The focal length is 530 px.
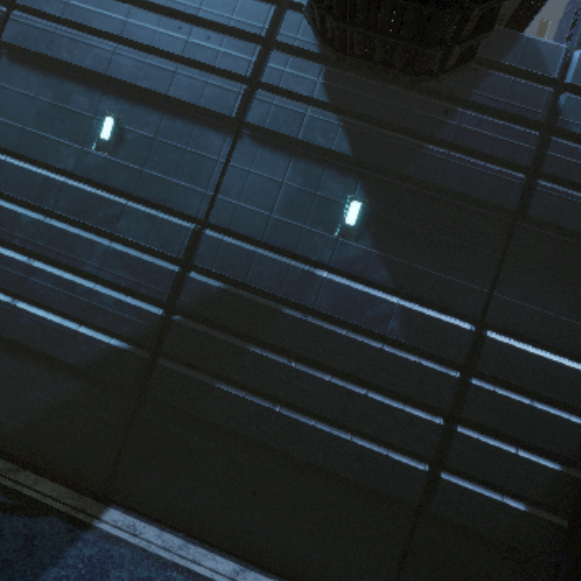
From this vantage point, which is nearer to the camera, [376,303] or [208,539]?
[376,303]

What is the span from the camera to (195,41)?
10743 millimetres

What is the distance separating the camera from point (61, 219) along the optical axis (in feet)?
37.7

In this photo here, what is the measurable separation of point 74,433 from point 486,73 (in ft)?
37.2

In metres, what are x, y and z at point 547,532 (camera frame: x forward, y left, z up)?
(10.57, -4.77, -4.36)

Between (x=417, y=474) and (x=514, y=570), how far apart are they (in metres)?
2.50

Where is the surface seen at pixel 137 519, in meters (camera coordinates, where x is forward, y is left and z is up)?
(11.50, 3.07, -4.45)

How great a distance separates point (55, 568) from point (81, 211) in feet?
21.1

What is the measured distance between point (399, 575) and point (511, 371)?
454cm

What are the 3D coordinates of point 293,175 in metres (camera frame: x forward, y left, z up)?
(10.90, -0.07, 2.49)

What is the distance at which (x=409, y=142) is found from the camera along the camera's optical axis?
409 inches

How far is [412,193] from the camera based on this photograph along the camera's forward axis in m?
10.7

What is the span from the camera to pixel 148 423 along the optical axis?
11.5 m

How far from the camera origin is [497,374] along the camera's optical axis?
1049 centimetres

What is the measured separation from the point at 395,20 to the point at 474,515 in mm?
9112

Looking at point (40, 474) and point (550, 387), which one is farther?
point (40, 474)

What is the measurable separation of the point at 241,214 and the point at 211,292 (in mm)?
1722

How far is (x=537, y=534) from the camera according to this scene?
10.6 metres

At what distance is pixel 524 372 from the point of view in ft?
34.2

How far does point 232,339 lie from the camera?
36.3ft
